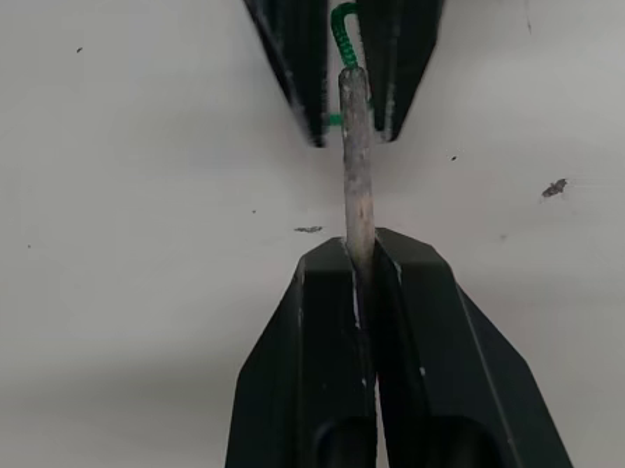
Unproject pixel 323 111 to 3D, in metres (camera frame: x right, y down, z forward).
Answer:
(0.002, -0.021, 0.093)

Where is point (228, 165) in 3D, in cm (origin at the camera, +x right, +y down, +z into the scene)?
(-1.9, -1.6, 12.5)

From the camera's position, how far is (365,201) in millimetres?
99

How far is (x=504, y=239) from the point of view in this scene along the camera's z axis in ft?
0.411

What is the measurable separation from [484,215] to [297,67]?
61mm

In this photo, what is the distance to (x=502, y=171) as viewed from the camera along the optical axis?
12.9 centimetres

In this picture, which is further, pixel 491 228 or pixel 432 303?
pixel 491 228

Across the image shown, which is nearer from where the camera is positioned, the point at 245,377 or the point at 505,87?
the point at 245,377

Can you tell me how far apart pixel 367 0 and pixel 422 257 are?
4.6cm

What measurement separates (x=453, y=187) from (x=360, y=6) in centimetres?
4.9

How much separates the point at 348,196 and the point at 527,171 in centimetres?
5.4

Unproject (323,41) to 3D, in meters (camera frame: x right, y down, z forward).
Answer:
(0.002, -0.031, 0.087)

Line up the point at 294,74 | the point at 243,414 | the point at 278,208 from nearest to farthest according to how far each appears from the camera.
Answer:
the point at 243,414, the point at 294,74, the point at 278,208

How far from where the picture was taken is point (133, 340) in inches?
4.53

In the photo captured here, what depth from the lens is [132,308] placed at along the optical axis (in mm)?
117

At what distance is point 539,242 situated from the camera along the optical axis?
4.96 inches

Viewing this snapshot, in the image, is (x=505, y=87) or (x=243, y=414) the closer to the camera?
(x=243, y=414)

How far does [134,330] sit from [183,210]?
0.028 meters

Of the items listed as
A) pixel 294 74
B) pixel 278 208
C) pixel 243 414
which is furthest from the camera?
pixel 278 208

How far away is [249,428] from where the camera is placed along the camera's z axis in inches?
2.50

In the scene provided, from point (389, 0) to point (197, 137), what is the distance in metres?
0.059

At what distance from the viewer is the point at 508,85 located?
0.134 meters

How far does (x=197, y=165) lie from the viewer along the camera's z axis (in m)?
0.125
